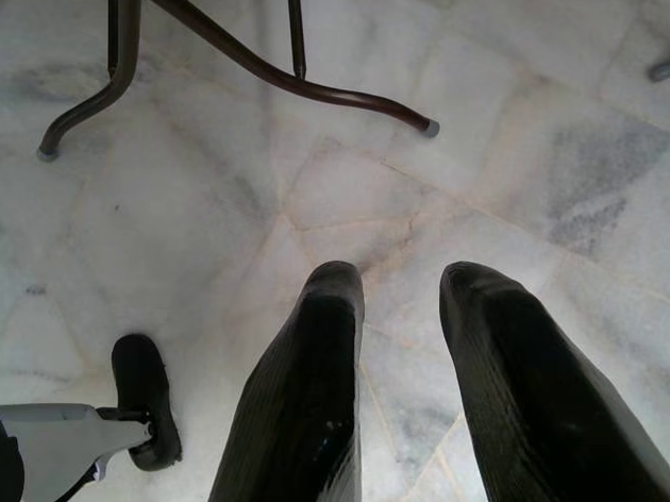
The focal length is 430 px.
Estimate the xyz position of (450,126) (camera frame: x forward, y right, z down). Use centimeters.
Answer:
(70.1, 18.9, -20.5)

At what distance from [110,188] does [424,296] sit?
53.5 centimetres

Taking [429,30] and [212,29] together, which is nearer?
[212,29]

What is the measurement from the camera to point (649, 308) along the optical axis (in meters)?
0.646

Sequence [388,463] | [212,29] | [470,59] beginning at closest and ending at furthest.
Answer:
[212,29], [388,463], [470,59]

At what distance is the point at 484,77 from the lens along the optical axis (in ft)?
2.346

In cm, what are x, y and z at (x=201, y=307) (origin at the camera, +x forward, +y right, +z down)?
(66.8, -20.6, 8.8)

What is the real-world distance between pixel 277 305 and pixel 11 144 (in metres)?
0.534

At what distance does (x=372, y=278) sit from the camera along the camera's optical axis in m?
0.665

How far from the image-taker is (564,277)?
0.657 m

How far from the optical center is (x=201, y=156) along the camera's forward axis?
2.317ft

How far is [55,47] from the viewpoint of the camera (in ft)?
2.544

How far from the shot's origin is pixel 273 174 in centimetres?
69.7

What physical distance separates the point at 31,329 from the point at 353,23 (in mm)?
724

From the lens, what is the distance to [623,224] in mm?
666

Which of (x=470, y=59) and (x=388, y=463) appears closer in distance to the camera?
(x=388, y=463)

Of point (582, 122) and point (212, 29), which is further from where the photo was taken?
point (582, 122)

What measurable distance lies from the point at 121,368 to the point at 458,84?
692mm

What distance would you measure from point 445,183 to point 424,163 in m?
0.046

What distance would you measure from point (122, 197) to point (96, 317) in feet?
0.639

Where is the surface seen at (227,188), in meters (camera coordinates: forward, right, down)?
(0.696, -0.175, -0.101)

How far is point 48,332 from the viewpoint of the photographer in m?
0.671

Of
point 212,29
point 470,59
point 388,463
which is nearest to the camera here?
point 212,29
